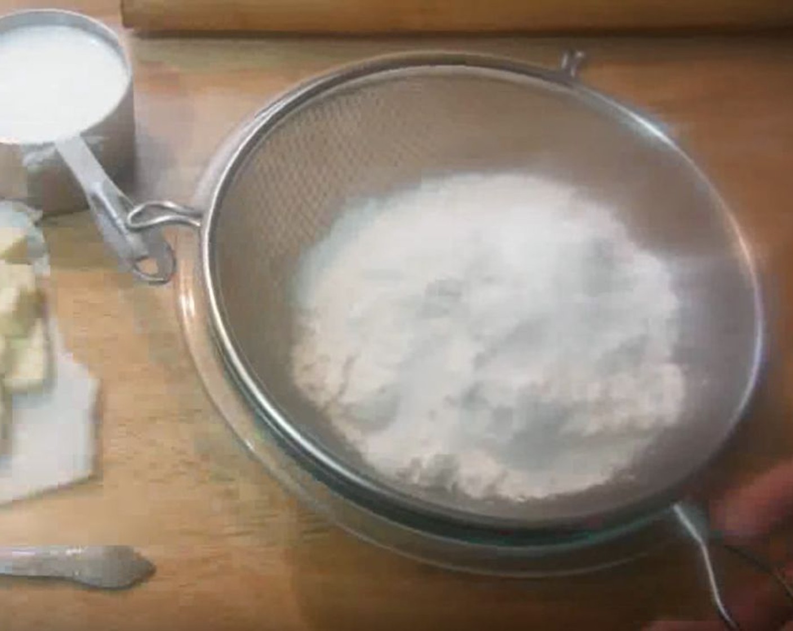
[request] Looking at the sieve metal rim, how wide is it? I need it in inches. A rough figure will do. Spell it out.
[reply] Nine inches
[request] Estimate how far from the lens the metal sieve at (x=442, y=140) is. I need it in inches. A rough figure will do. Spell it out.
[reply] Thirty-one inches
[request] Teleop here, how wide is the white flour in sieve at (x=489, y=336) so I can set the jaws? I need it in inches. A rough figure will do. Spell it out.
[reply] Six inches
[request] What size is the butter cube at (x=29, y=360) along its longest edge? I need it in inches. A rough figure will do. Spell it out.
[reply] One inch
[request] Determine the physical width of the metal sieve at (x=442, y=140). I need it in inches. A rough figure will do. Spell it out.
[reply] Eight inches
[request] depth of the butter cube at (x=29, y=360)
I need it in inches. A rough figure will do. Spell it out.
[reply] Twenty-eight inches
[request] What's the 3D distance the sieve metal rim at (x=317, y=449) to the metal sieve at (x=442, y=140)? I need it in inches. A rough figure will do. Spell it out.
[reply] Eight inches
